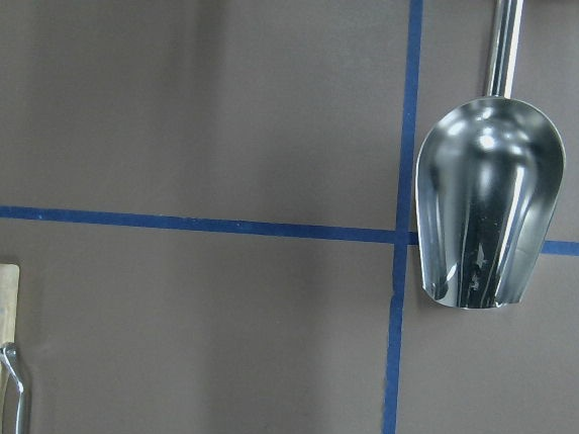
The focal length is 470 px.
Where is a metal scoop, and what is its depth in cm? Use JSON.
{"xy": [492, 159], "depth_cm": 31.9}
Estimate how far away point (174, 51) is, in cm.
37.3
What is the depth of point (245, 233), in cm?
36.4
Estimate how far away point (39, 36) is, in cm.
38.1
